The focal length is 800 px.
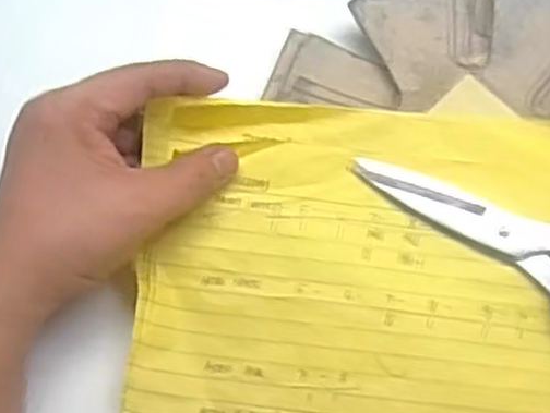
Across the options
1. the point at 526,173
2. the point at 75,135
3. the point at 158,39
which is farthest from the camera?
the point at 158,39

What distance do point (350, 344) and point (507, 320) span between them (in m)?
0.07

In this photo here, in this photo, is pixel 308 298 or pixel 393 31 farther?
pixel 393 31

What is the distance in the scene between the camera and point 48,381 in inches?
14.09

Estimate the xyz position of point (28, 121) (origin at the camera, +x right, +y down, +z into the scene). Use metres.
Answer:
(-0.102, -0.035, 0.335)

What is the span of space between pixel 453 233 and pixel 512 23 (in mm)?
112

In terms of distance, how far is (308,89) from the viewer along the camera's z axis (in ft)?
1.27

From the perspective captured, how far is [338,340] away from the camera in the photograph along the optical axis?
35.2cm

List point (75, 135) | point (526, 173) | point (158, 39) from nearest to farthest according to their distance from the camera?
point (75, 135), point (526, 173), point (158, 39)

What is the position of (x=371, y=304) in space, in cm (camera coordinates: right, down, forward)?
(4.3, 4.4, 35.5)

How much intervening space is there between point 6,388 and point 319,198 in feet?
0.52

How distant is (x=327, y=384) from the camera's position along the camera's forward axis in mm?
349

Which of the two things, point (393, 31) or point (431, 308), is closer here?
point (431, 308)

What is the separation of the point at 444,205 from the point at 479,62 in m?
0.08

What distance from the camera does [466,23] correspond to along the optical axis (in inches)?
15.62

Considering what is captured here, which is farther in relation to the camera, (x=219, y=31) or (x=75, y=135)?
(x=219, y=31)

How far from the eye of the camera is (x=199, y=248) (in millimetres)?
364

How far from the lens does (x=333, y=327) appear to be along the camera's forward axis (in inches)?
13.91

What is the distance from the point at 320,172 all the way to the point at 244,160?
36 mm

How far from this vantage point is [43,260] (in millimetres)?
322

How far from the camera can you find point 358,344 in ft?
1.15

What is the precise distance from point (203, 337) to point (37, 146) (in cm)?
10.9

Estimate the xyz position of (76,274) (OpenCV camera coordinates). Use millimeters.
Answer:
(-81, 28, 330)
